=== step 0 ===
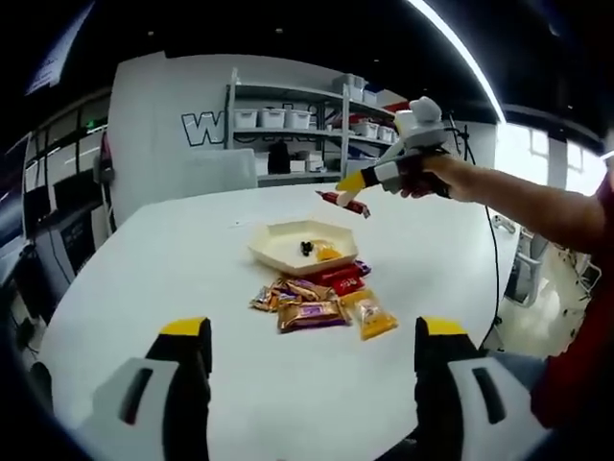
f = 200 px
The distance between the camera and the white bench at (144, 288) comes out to 256 mm.
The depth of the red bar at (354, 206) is 310 mm.
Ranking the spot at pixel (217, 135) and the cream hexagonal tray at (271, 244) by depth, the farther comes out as the spot at pixel (217, 135).
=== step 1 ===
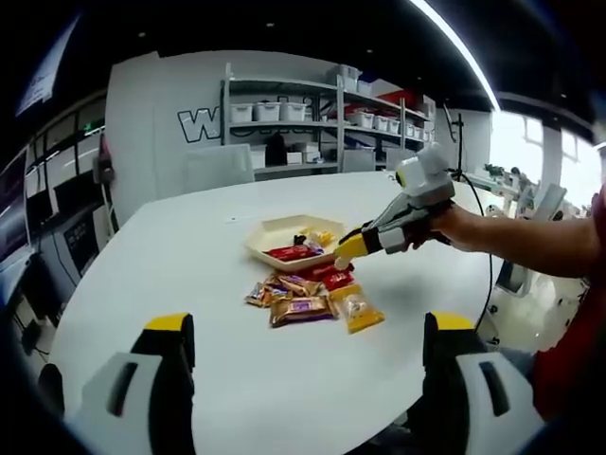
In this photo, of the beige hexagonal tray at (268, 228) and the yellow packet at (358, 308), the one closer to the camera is the yellow packet.
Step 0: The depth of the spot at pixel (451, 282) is 299 mm.
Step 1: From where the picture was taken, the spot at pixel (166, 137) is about 1860 mm away.
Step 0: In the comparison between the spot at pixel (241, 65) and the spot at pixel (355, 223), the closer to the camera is the spot at pixel (355, 223).
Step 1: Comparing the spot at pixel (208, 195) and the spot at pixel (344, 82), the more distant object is the spot at pixel (344, 82).
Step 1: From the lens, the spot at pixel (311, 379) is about 163 mm away.
